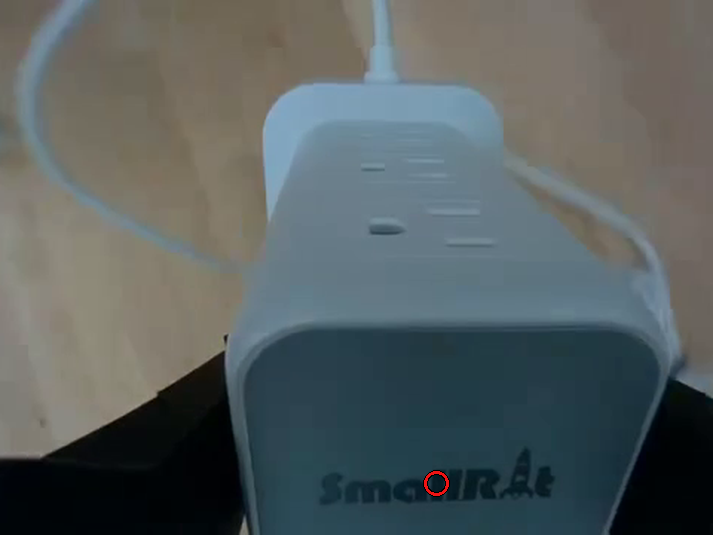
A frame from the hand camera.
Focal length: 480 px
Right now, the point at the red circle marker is 1.7 inches from the gripper tips.
